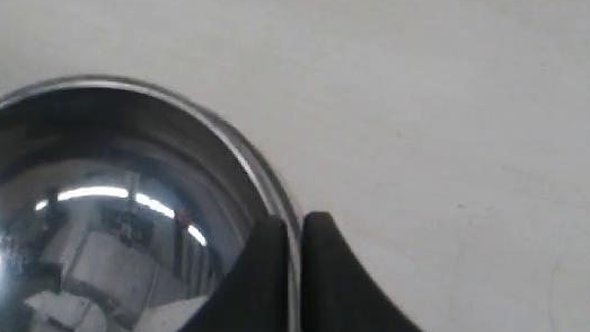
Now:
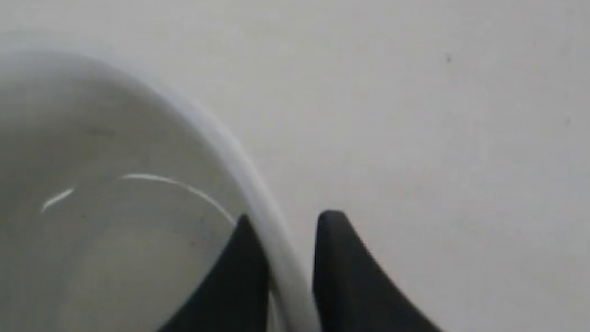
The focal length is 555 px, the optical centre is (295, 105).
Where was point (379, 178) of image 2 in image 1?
out of view
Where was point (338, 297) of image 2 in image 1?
on the gripper
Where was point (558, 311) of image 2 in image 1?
[536, 41]
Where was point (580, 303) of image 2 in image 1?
[557, 31]
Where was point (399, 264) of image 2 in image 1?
[368, 26]
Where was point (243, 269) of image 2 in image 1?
on the gripper
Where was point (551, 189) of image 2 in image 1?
out of view
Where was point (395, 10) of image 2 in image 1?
out of view
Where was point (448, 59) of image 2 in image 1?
out of view
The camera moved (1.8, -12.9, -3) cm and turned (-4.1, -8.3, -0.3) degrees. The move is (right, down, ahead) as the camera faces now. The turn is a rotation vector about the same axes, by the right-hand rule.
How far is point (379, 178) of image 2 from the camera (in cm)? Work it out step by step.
Same point in image 1: out of view, so can't triangulate
Estimated depth ≈ 28.2 cm
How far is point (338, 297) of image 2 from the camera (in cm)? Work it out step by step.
Same point in image 1: it moves with the camera, so can't triangulate
Estimated depth ≈ 8.3 cm
